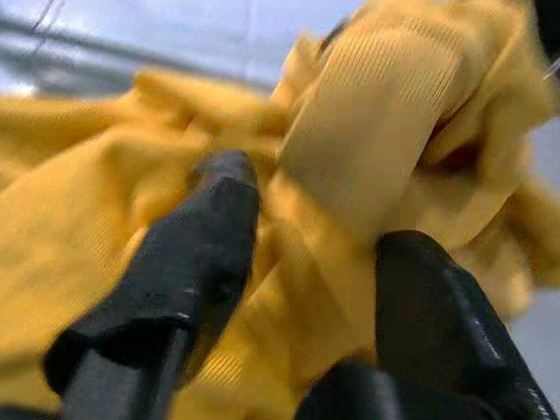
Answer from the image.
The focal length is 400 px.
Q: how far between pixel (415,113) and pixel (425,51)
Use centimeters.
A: 1.3
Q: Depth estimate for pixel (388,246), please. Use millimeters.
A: 92
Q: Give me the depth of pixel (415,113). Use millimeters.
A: 85
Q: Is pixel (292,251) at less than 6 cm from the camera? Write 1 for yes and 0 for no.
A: 0
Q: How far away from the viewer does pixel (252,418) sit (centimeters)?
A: 10.6
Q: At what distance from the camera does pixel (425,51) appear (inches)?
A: 3.3
